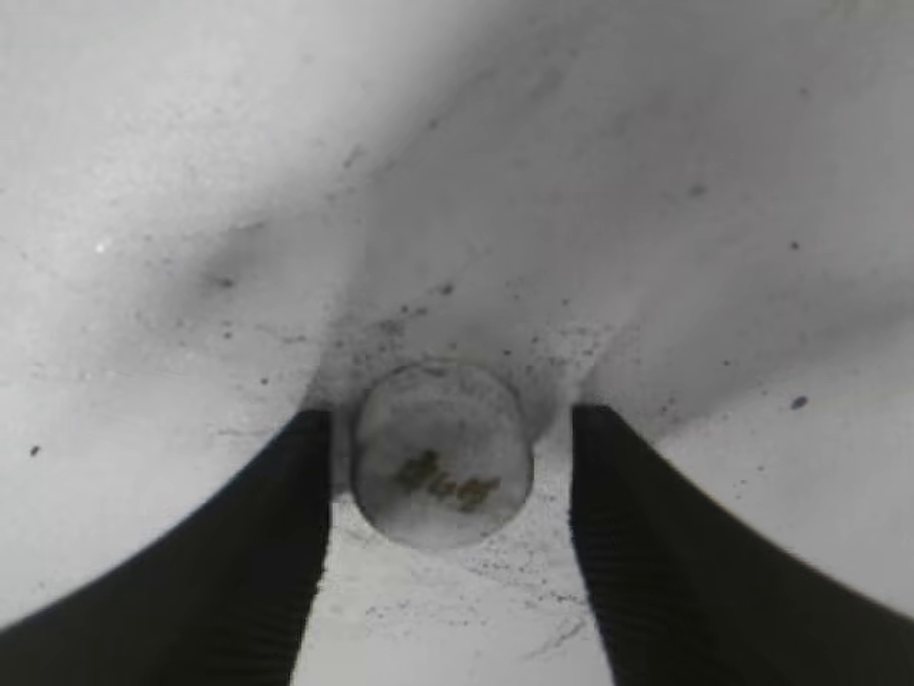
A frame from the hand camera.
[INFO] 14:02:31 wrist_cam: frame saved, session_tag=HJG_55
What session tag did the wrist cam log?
The logged session tag is HJG_55.

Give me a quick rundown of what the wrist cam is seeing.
A pale round object with a few brownish patches sits near the center, between two dark gripper fingers that come in from the bottom corners. Behind it is a whitish, speckled surface with soft grey shadows, and the whole image is a bit blurry.

How far should the jaws open to grab the object at <440, 455>? Answer in mm. Answer in a sentence.
To fit around the object at <440, 455>, the fingers should spread 28 mm.

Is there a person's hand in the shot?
No, no hand visible.

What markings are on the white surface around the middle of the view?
It's scattered with small dark specks and smudges.

